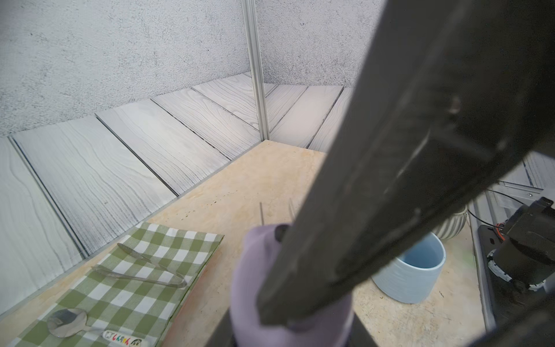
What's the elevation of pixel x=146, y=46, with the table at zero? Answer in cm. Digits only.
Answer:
33.2
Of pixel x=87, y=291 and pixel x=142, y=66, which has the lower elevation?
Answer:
pixel x=87, y=291
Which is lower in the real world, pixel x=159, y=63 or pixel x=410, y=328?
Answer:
pixel x=410, y=328
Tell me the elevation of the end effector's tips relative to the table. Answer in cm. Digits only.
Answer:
24.6
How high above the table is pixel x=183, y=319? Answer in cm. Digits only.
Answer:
0.0
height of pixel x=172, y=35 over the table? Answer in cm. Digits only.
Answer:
35.0
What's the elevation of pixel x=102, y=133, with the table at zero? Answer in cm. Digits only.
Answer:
19.6
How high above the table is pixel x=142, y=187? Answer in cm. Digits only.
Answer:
6.2
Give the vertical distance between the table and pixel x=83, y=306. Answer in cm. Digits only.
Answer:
1.6
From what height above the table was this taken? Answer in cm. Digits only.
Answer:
34.3
